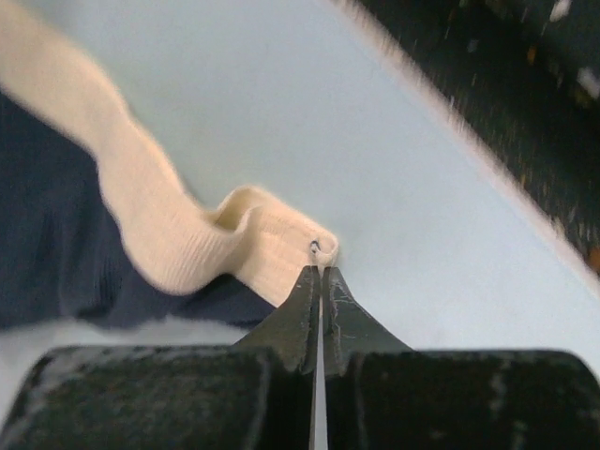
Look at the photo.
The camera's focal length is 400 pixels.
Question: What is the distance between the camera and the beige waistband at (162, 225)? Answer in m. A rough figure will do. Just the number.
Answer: 0.17

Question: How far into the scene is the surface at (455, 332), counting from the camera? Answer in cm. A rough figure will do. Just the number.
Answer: 14

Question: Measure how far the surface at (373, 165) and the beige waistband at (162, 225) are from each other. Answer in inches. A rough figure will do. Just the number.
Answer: 4

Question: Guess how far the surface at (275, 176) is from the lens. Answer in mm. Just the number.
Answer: 158

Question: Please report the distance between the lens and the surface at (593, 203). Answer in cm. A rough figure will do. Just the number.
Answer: 11

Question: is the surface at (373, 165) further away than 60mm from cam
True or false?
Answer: True

